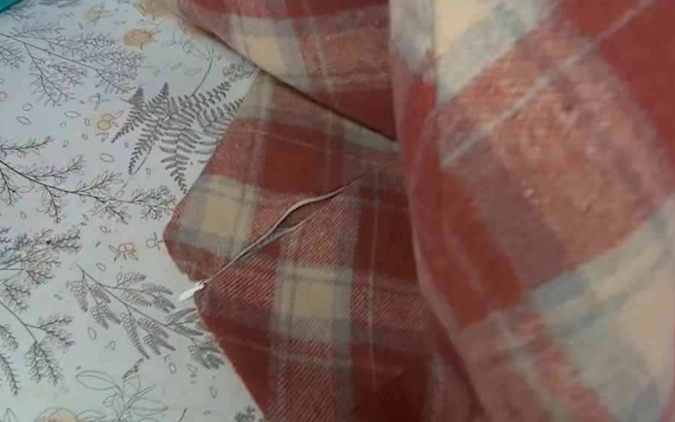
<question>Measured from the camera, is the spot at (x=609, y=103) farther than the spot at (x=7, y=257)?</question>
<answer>No</answer>
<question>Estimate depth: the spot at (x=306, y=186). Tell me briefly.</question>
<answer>Depth: 12.2 in.</answer>
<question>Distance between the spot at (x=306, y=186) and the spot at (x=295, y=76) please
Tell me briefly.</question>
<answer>Best guess: 2.5 in.</answer>
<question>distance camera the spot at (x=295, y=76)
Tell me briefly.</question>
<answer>Depth: 11.0 in.</answer>
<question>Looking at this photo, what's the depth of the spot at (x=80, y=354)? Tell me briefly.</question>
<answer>Maybe 9.8 in.</answer>
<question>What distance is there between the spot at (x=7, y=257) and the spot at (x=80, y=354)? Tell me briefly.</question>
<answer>Approximately 2.9 in.</answer>
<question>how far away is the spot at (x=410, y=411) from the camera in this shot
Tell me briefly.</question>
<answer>About 10.3 in from the camera.</answer>
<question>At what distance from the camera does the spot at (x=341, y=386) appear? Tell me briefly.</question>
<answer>Somewhere near 10.3 in.</answer>
